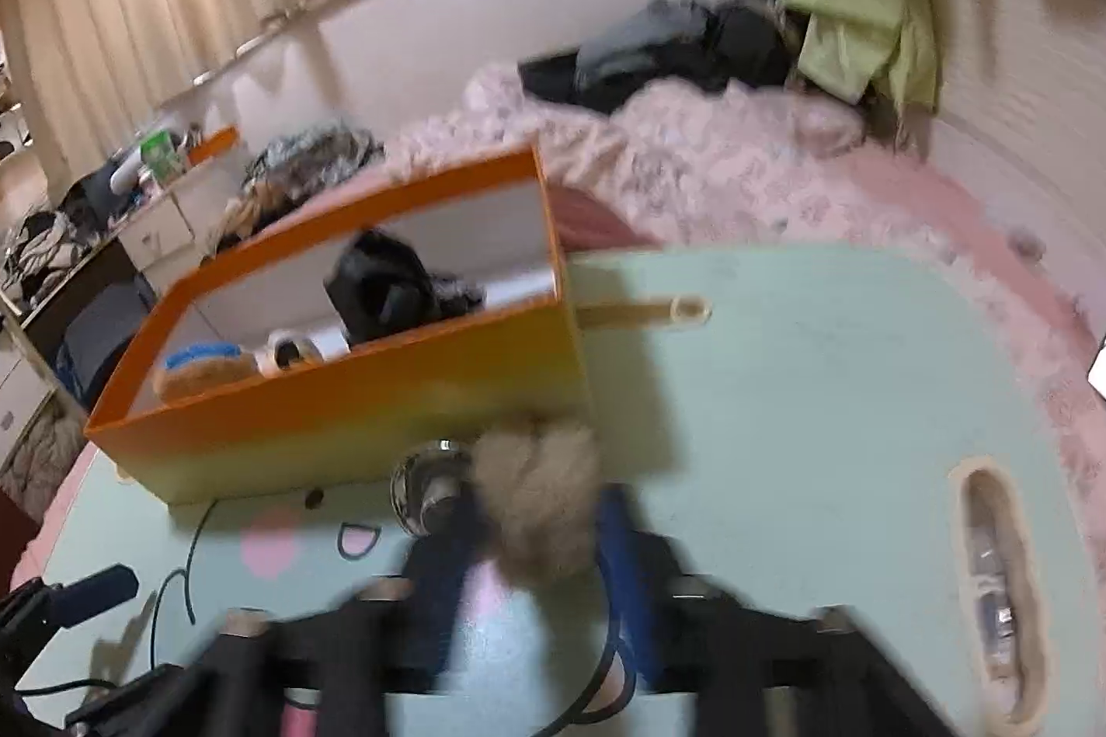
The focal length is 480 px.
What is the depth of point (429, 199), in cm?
22.6
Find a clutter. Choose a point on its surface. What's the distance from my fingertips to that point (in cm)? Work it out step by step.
Where the fingertips would meet: pixel (539, 512), depth ≈ 12.9 cm
Clutter: pixel (536, 478), depth ≈ 12.5 cm
Ahead = object depth − fingertip depth = 12.5 − 12.9 = -0.4 cm
Right of the fingertips ≈ -0.1 cm
Down from the fingertips ≈ -1.1 cm
Straight-line distance = √(ahead² + right² + down²) = √((-0.4)² + (-0.1)² + (-1.1)²) = 1.2 cm
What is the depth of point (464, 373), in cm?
14.2
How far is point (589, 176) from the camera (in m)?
0.525
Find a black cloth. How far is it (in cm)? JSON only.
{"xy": [742, 47], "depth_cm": 74.9}
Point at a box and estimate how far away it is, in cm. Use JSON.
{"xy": [342, 418], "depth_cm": 15.2}
